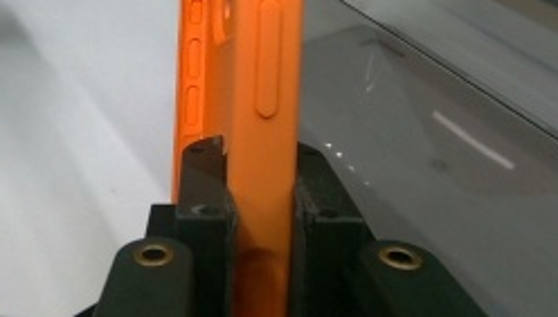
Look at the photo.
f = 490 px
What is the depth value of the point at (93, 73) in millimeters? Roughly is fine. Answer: 256
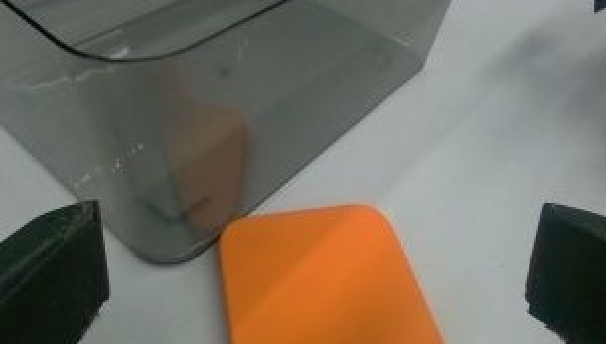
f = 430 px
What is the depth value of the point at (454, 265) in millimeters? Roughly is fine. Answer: 193
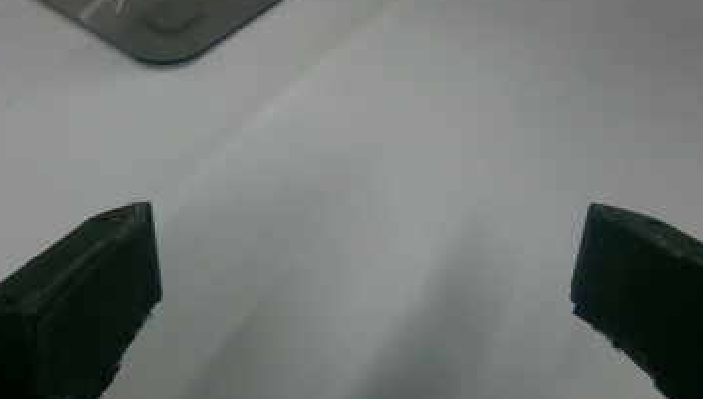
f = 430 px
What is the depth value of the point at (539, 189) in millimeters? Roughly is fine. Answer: 166
